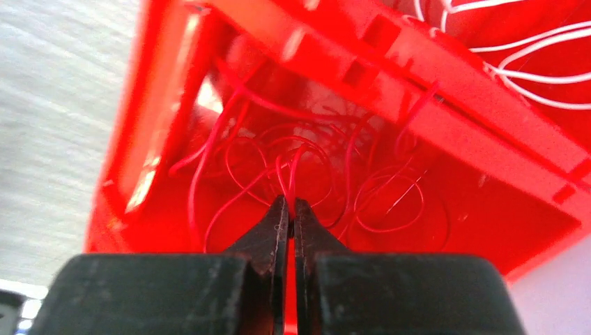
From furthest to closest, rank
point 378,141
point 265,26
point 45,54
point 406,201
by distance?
point 406,201, point 378,141, point 45,54, point 265,26

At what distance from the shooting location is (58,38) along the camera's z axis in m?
0.13

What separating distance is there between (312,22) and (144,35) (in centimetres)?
6.7

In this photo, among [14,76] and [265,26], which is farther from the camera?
[14,76]

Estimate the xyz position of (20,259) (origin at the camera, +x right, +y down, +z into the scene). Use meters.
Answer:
(-0.186, 0.061, 0.201)

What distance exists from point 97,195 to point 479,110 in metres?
0.15

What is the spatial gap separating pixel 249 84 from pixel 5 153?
0.435 feet

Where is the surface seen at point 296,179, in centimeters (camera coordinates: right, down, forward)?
(0.0, 0.6, 18.5)

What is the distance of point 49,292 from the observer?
3.2 centimetres

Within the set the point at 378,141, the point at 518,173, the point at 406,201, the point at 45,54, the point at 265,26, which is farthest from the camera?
the point at 406,201

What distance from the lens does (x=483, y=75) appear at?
75 millimetres

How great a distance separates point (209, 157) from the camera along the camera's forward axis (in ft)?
0.54

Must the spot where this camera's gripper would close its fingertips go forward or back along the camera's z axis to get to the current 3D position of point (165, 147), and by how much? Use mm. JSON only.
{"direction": "back", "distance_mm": 33}

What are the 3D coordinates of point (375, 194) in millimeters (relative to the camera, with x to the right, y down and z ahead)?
(51, 17, 198)

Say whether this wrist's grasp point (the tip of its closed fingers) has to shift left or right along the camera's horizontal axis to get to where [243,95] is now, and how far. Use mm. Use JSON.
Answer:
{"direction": "left", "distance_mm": 24}

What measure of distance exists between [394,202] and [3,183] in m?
0.23

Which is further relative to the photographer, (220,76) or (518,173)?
(220,76)

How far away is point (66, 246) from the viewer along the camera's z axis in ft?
0.65

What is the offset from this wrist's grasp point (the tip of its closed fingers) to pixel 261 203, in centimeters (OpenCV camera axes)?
(-1.9, 0.5, 3.9)

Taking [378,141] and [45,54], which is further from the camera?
[378,141]

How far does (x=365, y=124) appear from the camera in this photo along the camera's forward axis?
0.550 feet

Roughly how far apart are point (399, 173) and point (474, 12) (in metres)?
0.09

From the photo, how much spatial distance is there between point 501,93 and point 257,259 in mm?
76

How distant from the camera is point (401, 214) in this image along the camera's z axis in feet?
0.65

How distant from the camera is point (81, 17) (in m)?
0.12

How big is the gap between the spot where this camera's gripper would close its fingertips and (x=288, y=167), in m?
0.03

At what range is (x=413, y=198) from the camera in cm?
19.4
